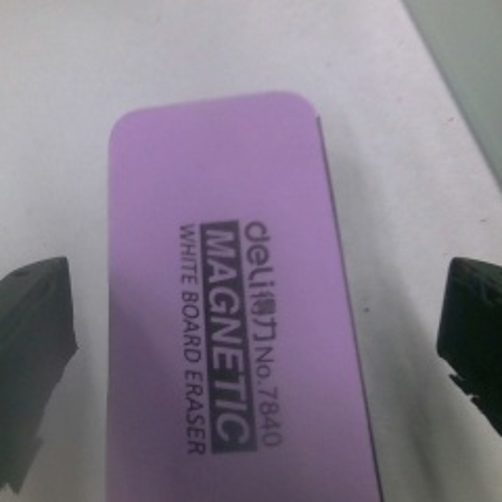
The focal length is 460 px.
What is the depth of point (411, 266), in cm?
11.9
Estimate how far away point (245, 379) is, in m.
0.087
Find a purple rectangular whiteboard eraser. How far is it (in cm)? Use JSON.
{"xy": [239, 421], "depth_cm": 8.5}
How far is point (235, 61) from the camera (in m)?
0.147
